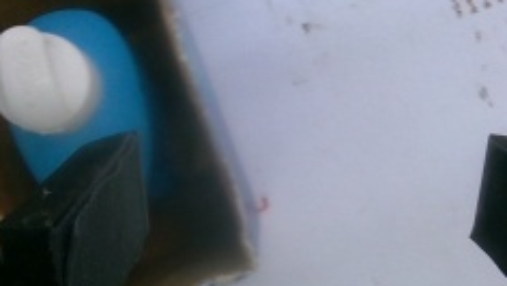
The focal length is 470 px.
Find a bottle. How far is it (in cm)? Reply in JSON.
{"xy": [74, 97], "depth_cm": 15.2}
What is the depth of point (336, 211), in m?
0.350
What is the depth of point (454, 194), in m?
0.354
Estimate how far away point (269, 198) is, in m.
0.348
